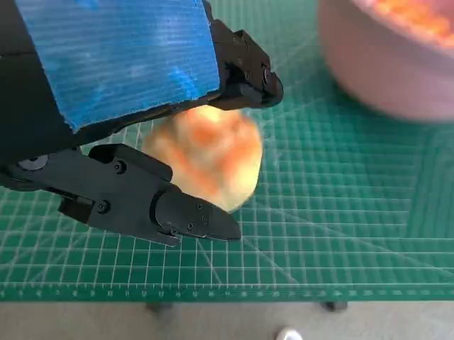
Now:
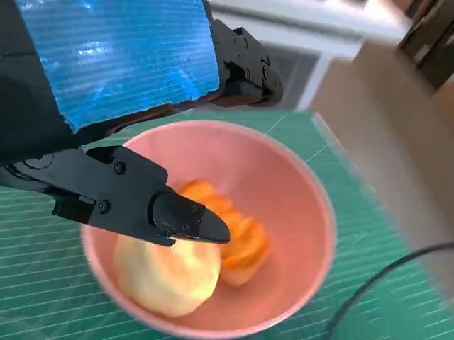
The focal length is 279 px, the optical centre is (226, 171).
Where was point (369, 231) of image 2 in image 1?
out of view
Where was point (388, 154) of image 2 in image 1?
out of view
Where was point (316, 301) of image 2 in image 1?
out of view
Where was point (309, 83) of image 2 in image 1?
out of view
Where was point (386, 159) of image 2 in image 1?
out of view
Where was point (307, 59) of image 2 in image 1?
out of view
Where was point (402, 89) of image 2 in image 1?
out of view
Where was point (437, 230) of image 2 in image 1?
out of view
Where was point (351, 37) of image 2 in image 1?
out of view
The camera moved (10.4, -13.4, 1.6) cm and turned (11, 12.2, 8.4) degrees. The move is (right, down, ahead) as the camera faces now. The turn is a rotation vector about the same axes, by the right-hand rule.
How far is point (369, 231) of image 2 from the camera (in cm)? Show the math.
In image 1: out of view, so can't triangulate
Depth ≈ 36.1 cm
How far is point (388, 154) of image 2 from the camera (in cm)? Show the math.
In image 1: out of view, so can't triangulate
Depth ≈ 163.2 cm
